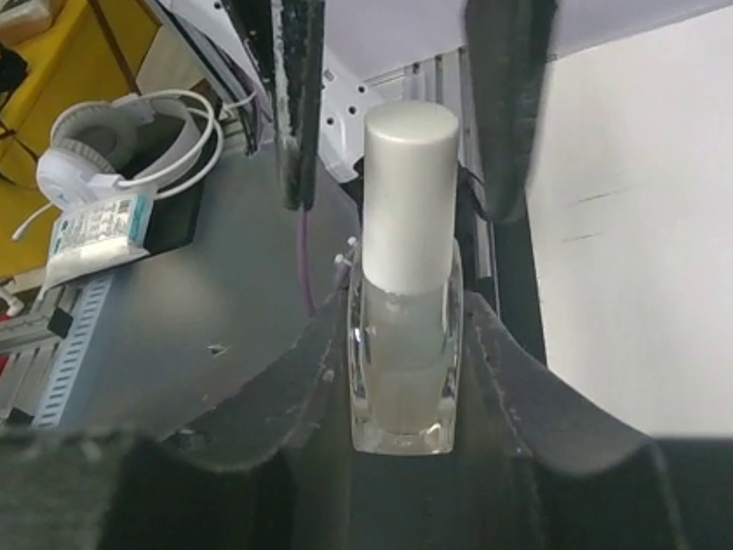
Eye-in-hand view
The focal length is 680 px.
In the actual world, the spot at [505, 411] is how far from the yellow bin at pixel [39, 65]?

approx. 2907 mm

In this picture, how far from the camera is the yellow bin at pixel [39, 65]?

approx. 2584 mm

Camera-to-spot at [505, 411] range?

approx. 85 mm

Tell me the distance between the camera and the spot at [77, 329].

approx. 800 mm

Determine whether the spot at [686, 167] is located at a distance greater than 800 mm from the camera.

nope

